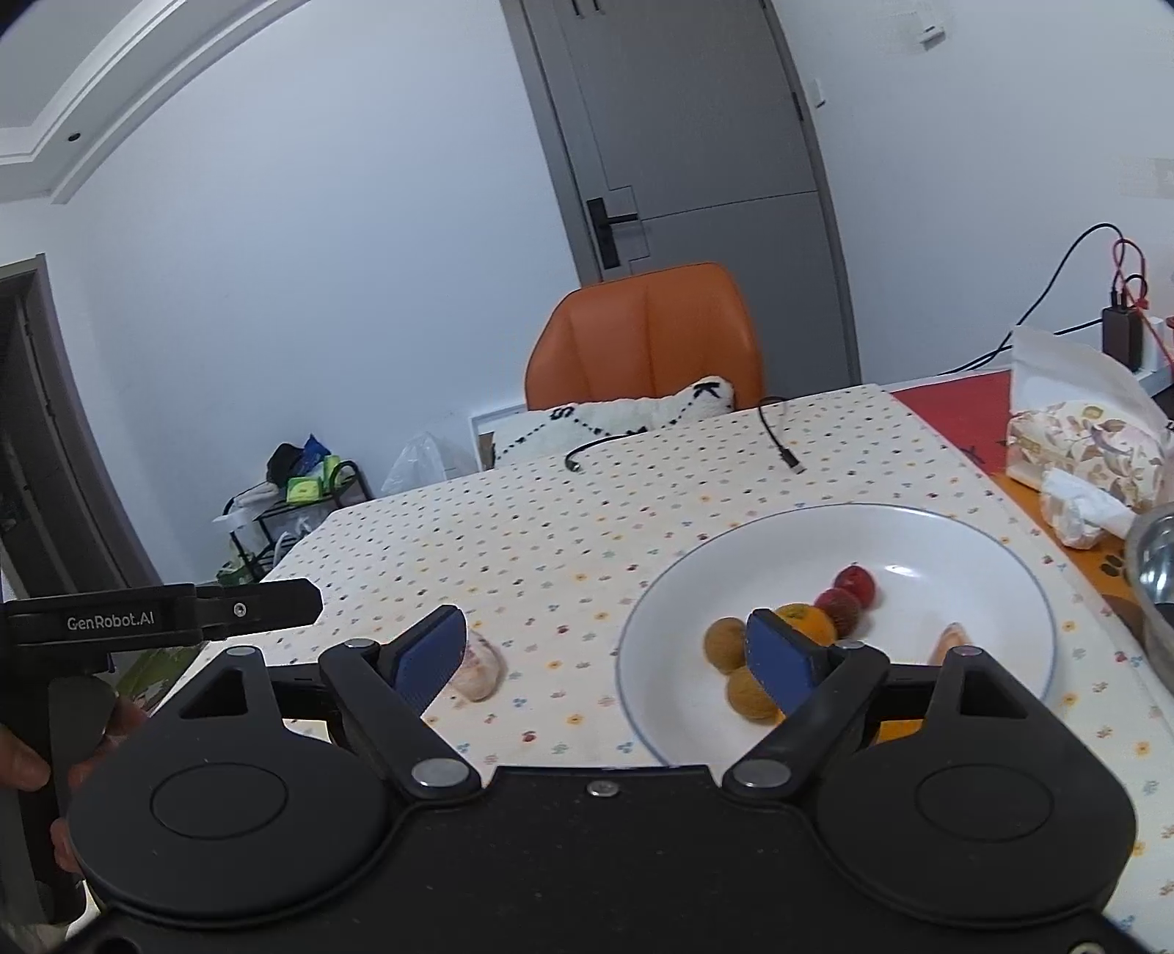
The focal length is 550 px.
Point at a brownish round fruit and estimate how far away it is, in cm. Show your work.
Pixel: (723, 643)
Endpoints: (724, 618), (724, 674)
Size in pixels = 674 − 618 = 56 px
Actual size ≈ 2.7 cm
Distance = focal length × actual size / size in pixels = 550 × 2.7 / 56 = 26.5 cm
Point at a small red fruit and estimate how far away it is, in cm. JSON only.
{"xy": [845, 610], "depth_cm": 24.2}
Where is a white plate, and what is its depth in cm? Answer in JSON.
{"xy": [939, 571], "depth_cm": 25.0}
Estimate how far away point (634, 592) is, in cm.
35.1
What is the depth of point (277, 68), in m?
1.32
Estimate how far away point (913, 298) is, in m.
1.20
